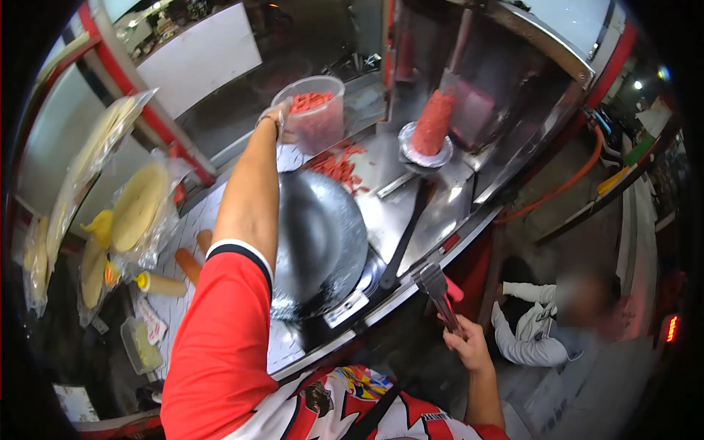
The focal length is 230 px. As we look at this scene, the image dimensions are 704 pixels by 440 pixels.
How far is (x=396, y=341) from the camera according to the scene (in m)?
1.485

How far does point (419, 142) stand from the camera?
46.7 centimetres

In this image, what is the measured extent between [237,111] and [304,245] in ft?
2.563

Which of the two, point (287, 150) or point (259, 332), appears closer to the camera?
point (259, 332)

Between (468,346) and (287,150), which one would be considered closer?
(468,346)

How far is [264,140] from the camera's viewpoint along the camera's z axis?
0.373m

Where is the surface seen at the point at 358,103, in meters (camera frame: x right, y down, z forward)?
(0.034, -0.480, 0.821)

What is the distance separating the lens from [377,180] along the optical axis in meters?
0.895

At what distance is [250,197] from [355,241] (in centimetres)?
24.0

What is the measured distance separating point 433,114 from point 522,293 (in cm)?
115.5

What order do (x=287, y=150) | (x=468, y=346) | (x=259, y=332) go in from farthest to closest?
(x=287, y=150) > (x=468, y=346) > (x=259, y=332)

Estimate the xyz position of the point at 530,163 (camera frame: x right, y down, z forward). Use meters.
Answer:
(0.556, -0.184, 0.510)

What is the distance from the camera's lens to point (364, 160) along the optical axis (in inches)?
33.98

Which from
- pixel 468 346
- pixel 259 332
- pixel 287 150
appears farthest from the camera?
pixel 287 150

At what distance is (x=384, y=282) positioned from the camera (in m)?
0.467

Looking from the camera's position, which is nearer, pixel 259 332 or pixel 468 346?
pixel 259 332

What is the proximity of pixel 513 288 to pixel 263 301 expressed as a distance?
1.287 m

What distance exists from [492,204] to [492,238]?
11.5 cm

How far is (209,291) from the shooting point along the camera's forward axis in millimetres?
185

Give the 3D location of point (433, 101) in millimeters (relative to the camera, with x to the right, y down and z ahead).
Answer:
(163, -236, 370)

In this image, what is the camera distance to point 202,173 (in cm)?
65.0

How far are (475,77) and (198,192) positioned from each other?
0.919 metres

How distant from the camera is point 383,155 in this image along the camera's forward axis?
0.868m
